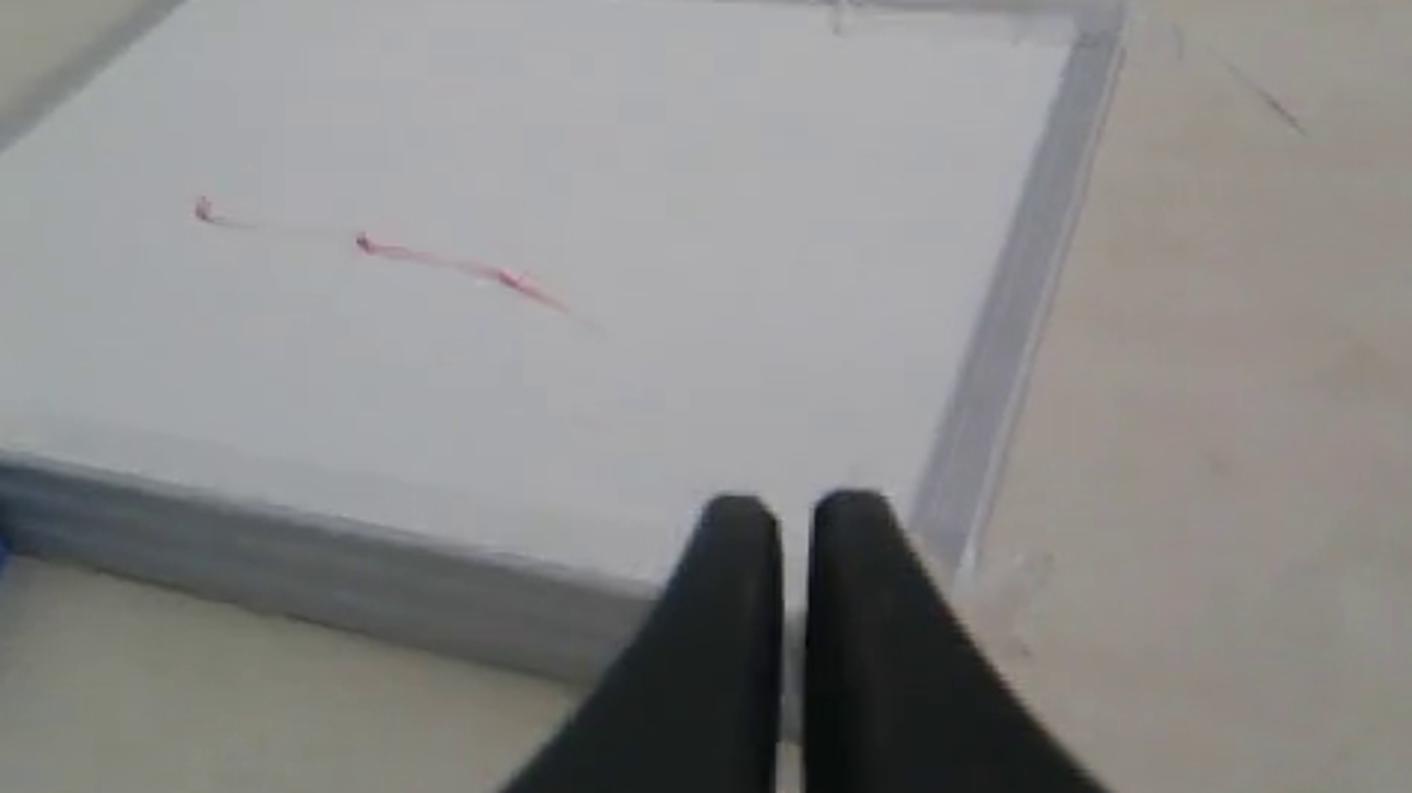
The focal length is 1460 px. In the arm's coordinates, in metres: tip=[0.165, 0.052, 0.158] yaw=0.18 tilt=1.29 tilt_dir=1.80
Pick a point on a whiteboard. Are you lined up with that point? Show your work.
Whiteboard: at (604, 209)
Spot straight below the gripper: below the image
Error right in the image ≈ -0.089 m
Error up in the image ≈ 0.301 m
Image right, in the arm's axes = (cos(yaw), sin(yaw)) = (cos(0.18), sin(0.18)) = (0.984, 0.179)
Image up, in the arm's axes = (-sin(yaw), cos(yaw)) = (-0.179, 0.984)
Move = error right × image right + error up × image up = -0.089 × (0.984, 0.179) + 0.301 × (-0.179, 0.984) = (-0.141, 0.280) m
New position = tip + move = (0.165, 0.052) + (-0.141, 0.280) = (0.024, 0.332) m
Distance to move = √((-0.141)² + 0.280²) = 0.313 m
Lined up (within 0.02 m)? 0.313 ≥ 0.02, so no
